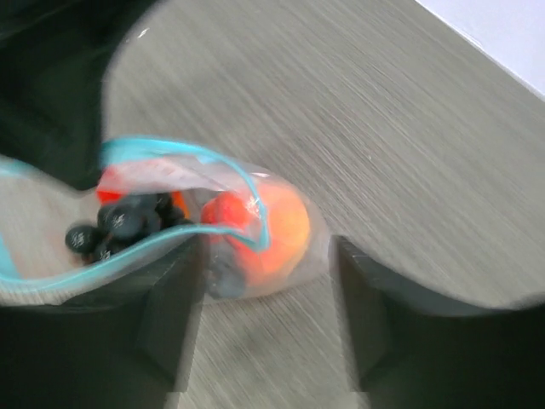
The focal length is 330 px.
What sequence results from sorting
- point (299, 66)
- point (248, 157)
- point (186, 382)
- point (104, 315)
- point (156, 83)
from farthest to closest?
point (299, 66) → point (156, 83) → point (248, 157) → point (186, 382) → point (104, 315)

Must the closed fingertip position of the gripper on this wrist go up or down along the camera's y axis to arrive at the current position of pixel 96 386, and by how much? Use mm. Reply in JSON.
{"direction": "down", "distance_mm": 20}

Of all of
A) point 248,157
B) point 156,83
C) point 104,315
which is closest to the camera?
point 104,315

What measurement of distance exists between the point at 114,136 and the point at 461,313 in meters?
0.325

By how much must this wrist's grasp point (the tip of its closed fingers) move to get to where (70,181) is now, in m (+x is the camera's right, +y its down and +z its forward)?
(-0.090, -0.028, 0.001)

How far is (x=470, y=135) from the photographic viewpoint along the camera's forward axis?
0.373 m

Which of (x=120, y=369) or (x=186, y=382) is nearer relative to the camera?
(x=120, y=369)

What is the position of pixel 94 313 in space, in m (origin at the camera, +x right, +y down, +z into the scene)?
(-0.034, 0.021, 0.063)

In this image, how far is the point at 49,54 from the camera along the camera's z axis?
0.105 m

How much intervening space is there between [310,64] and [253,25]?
0.302ft

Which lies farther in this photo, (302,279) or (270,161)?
(270,161)

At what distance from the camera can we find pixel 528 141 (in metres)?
0.380

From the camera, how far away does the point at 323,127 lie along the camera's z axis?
1.153ft

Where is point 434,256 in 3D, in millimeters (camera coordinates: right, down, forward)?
(145, 48, 300)

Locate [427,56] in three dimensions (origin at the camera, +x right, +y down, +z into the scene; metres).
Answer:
(0.198, -0.190, 0.427)

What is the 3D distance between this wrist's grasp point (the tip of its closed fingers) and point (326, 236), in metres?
0.154

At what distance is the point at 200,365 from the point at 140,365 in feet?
0.565

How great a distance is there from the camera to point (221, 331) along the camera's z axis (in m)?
0.250

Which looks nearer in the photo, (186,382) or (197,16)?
(186,382)

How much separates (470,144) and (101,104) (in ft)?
1.225

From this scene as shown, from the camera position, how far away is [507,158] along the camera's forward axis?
365 mm

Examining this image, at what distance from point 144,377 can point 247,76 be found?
13.43 inches

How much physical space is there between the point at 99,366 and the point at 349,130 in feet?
1.080

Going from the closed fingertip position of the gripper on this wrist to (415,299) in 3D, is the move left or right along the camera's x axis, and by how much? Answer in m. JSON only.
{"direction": "right", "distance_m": 0.036}

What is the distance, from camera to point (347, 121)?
1.179ft

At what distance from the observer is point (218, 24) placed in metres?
0.405

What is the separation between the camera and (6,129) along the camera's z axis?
0.120 metres
